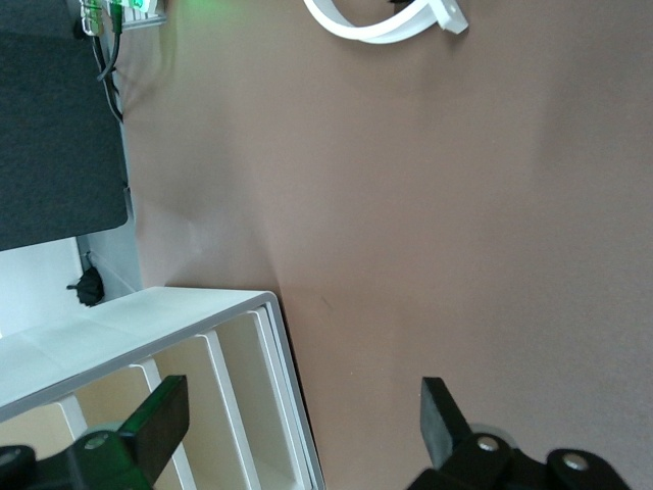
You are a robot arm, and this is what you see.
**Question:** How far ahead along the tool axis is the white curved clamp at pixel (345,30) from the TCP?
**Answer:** 13.5 cm

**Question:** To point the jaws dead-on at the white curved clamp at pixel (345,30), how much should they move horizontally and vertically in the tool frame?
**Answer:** right 2.1 cm / up 20.8 cm

